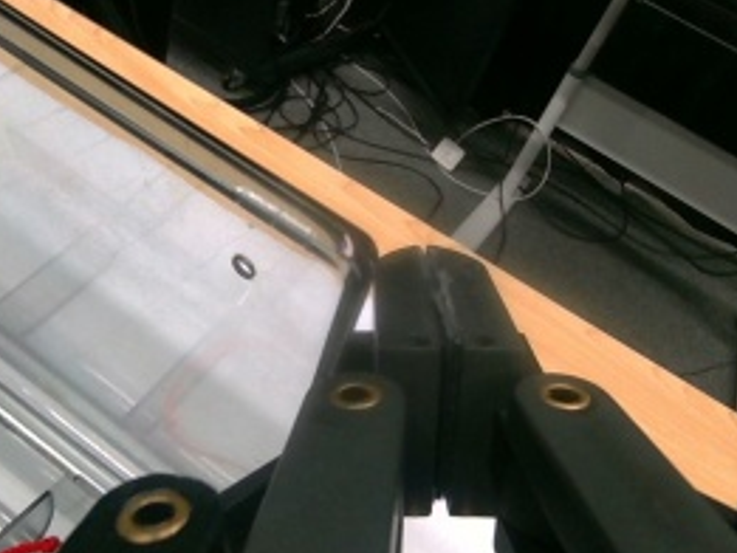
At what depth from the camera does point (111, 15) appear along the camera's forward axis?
1.32 metres

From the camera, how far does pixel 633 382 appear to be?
33.1cm

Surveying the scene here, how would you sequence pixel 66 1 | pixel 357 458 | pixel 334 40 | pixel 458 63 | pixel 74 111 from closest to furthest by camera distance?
1. pixel 357 458
2. pixel 74 111
3. pixel 66 1
4. pixel 458 63
5. pixel 334 40

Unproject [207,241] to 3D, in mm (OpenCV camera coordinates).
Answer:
(-74, -16, 285)

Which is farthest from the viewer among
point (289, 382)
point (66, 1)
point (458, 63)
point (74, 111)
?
point (458, 63)

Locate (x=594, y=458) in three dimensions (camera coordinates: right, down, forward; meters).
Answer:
(0.022, 0.018, 0.060)

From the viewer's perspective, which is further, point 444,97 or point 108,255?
point 444,97

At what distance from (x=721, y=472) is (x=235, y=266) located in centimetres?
26.0

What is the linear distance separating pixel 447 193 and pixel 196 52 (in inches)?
28.58

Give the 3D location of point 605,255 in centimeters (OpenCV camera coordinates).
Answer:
(62.7, -5.6, 161.6)

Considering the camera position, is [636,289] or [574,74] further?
[636,289]

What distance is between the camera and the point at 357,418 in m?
0.07

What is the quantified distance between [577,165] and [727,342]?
2.246ft

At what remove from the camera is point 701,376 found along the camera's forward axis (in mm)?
1398

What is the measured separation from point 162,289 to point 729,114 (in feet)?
4.72

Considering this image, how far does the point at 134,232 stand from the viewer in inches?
10.84

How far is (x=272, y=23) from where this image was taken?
1.50 meters

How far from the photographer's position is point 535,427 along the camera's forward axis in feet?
0.22

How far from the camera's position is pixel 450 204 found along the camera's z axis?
5.121 feet

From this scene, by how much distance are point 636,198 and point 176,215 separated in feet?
5.96

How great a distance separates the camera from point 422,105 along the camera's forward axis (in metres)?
1.81

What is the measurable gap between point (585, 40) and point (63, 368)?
1418 mm
